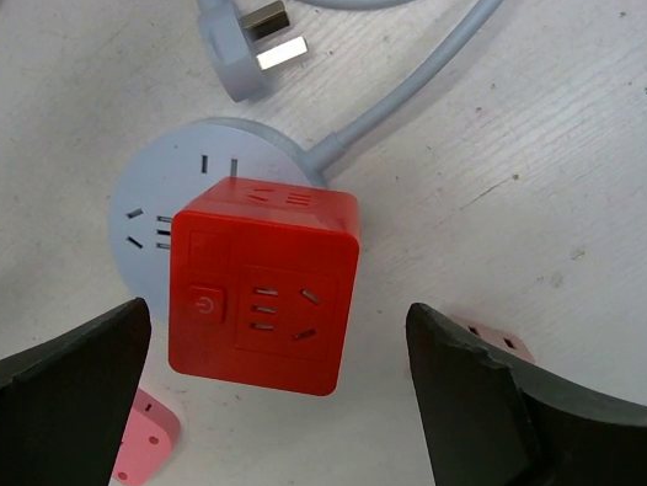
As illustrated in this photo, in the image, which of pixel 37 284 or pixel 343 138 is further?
pixel 37 284

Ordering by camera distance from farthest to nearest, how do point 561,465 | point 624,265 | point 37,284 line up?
point 37,284
point 624,265
point 561,465

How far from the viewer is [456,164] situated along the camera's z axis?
223 mm

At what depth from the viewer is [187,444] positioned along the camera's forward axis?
28.3 centimetres

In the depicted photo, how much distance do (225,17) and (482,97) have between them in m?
0.112

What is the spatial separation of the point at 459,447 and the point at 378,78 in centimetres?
16.0

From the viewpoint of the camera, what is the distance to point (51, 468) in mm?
88

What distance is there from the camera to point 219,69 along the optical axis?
18.4 cm

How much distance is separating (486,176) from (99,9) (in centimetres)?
19.0

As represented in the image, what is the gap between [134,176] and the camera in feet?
0.673

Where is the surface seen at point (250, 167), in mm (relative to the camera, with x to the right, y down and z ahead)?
(-30, -31, 200)

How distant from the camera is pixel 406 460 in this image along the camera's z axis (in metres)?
0.274

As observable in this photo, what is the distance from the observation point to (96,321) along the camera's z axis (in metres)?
0.121

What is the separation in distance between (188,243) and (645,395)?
24.4cm

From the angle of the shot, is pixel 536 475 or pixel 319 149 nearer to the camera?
pixel 536 475

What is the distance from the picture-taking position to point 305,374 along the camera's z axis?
160mm

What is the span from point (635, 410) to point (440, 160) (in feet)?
0.532

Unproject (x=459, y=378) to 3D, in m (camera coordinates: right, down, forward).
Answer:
(0.029, 0.029, 0.105)

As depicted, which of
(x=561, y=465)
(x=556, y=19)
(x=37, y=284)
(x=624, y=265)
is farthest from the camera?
(x=37, y=284)

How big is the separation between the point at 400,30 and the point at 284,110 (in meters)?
0.059

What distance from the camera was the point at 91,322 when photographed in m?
0.120

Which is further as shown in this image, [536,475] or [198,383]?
[198,383]

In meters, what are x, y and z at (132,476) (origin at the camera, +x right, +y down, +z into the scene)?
(-0.113, 0.138, 0.273)
